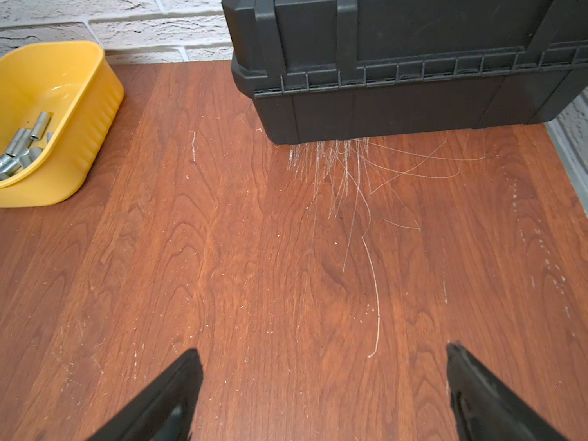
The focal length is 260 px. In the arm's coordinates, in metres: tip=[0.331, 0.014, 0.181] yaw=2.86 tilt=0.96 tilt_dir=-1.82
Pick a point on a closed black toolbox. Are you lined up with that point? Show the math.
Closed black toolbox: at (430, 64)
Where the gripper would land, going straight down: (337, 365)
Gap right in the image ~ 0.097 m
Gap up in the image ~ 0.250 m
Image right, in the arm's axes = (cos(yaw), sin(yaw)) = (cos(2.86), sin(2.86)) = (-0.961, 0.278)
Image up, in the arm's axes = (-sin(yaw), cos(yaw)) = (-0.278, -0.961)
Move = gap right * image right + gap up * image up = 0.097 * (-0.961, 0.278) + 0.250 * (-0.278, -0.961) = (-0.163, -0.213) m
Goal = tip + move = (0.331, 0.014) + (-0.163, -0.213) = (0.168, -0.199) m
Length of the move = sqrt((-0.163)**2 + (-0.213)**2) = 0.268 m
Lined up (within 0.02 m)? 0.268 >= 0.02, so no
